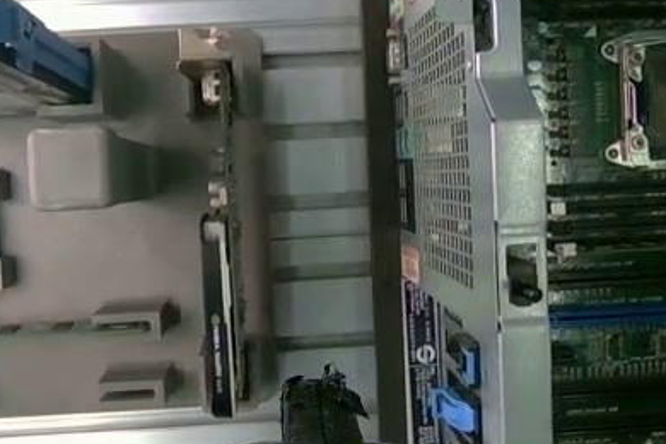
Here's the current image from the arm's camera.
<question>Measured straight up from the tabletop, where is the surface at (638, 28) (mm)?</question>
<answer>Its height is 19 millimetres.</answer>
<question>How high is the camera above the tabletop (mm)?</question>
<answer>The camera is at 378 millimetres.</answer>
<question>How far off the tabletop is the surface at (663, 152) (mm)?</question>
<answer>It's 19 millimetres up.</answer>
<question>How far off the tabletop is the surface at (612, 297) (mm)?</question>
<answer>Its height is 19 millimetres.</answer>
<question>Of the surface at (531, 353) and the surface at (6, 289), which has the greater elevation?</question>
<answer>It's the surface at (531, 353).</answer>
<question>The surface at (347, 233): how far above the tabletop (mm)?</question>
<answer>Its height is 0 millimetres.</answer>
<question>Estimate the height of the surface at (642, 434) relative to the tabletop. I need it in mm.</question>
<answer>Its height is 18 millimetres.</answer>
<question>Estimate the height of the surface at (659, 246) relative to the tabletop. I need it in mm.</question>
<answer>Its height is 24 millimetres.</answer>
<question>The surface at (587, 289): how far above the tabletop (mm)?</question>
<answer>Its height is 20 millimetres.</answer>
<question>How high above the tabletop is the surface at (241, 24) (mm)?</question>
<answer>It's 0 millimetres up.</answer>
